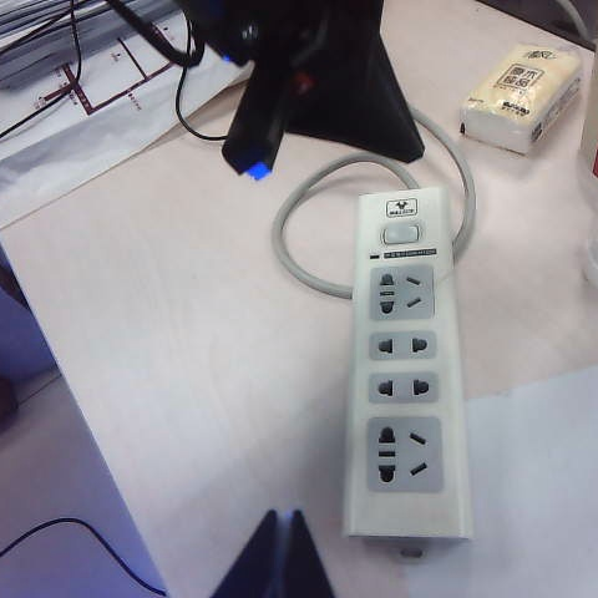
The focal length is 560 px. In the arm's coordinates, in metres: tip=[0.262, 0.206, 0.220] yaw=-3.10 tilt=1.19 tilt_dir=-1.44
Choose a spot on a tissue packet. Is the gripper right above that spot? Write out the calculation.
Tissue packet: pixel (522, 81)
Where the gripper would land: below the picture
Error right in the picture ~ 0.101 m
Error up in the picture ~ 0.327 m
Picture right, in the arm's axes = (cos(yaw), sin(yaw)) = (cos(-3.10), sin(-3.10)) = (-0.999, -0.042)
Picture up, in the arm's axes = (-sin(yaw), cos(yaw)) = (0.042, -0.999)
Move = error right * picture right + error up * picture up = 0.101 * (-0.999, -0.042) + 0.327 * (0.042, -0.999) = (-0.087, -0.331) m
New position = tip + move = (0.262, 0.206) + (-0.087, -0.331) = (0.175, -0.125) m
Distance to move = sqrt((-0.087)**2 + (-0.331)**2) = 0.342 m
Lined up (within 0.02 m)? 0.342 >= 0.02, so no
